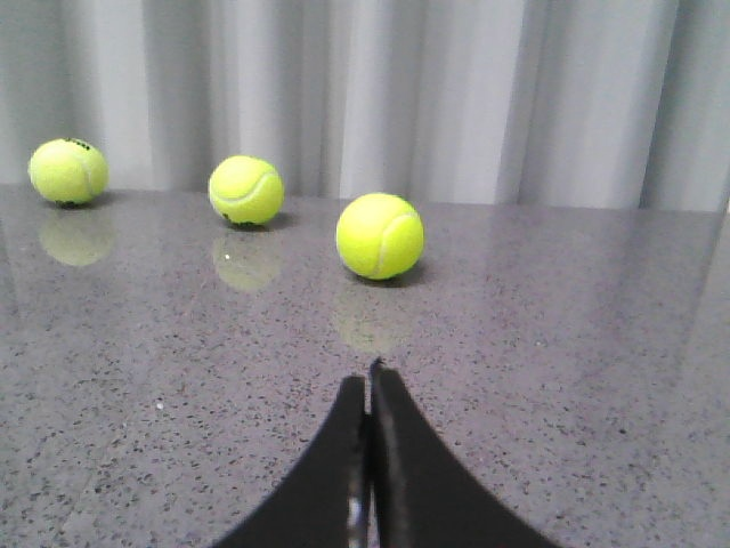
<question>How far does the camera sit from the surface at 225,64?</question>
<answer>It's about 615 millimetres away.</answer>
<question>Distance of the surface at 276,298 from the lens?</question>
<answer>It's roughly 394 millimetres from the lens.</answer>
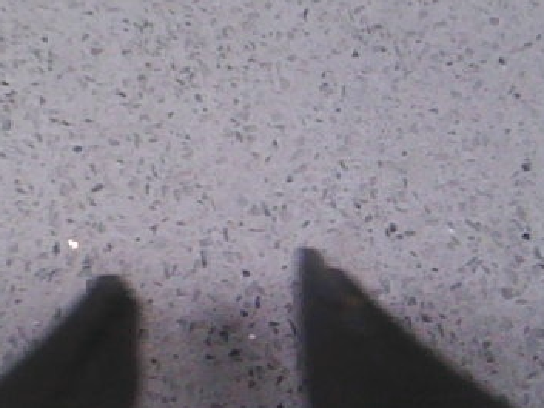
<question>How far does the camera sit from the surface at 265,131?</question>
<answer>It's about 205 millimetres away.</answer>
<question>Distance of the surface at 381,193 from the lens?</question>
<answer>It's roughly 199 millimetres from the lens.</answer>
